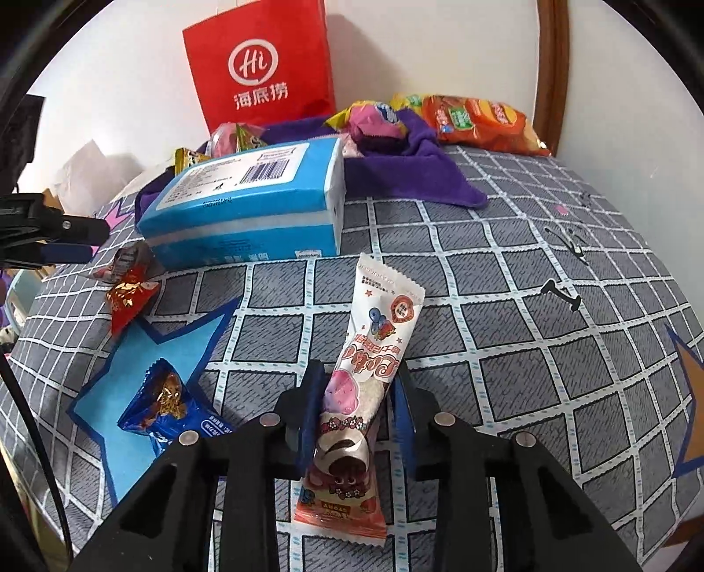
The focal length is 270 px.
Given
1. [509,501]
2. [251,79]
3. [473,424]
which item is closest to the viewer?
[509,501]

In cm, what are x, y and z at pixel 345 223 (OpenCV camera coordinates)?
(-0.9, -5.9, 20.6)

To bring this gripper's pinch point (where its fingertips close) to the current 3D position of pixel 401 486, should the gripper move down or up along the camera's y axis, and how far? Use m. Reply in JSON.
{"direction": "down", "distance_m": 0.039}

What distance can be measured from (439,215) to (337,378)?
16.2 centimetres

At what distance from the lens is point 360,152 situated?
0.271 meters

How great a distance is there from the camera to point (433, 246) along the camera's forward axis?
0.589ft

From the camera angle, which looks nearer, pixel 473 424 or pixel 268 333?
pixel 473 424

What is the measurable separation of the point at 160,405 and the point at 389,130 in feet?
1.033

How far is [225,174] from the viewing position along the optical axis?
0.163 m

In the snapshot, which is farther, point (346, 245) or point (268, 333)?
point (346, 245)

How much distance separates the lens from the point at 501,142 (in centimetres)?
30.0

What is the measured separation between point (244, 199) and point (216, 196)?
0.074 feet

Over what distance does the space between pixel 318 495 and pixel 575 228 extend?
0.922 ft

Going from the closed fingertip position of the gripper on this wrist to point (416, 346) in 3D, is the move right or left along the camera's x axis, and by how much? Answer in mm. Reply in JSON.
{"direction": "right", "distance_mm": 28}

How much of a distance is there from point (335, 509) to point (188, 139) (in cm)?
69.2

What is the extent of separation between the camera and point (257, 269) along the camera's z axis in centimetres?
17.4

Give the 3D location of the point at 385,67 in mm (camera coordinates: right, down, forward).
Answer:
(55, -453, 381)

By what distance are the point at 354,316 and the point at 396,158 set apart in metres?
0.161

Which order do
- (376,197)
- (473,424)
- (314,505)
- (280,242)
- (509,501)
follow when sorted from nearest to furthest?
(509,501)
(314,505)
(473,424)
(280,242)
(376,197)

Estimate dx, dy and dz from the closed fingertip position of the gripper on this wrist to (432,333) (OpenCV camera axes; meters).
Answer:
(0.038, -0.019, 0.006)

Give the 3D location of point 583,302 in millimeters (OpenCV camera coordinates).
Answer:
(150, 2, 133)

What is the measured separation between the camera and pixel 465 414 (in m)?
0.104

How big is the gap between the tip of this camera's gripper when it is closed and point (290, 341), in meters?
0.041

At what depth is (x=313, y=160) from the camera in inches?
6.23

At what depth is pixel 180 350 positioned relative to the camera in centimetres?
13.9

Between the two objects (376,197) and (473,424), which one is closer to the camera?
(473,424)

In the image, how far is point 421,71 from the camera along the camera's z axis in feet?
1.267
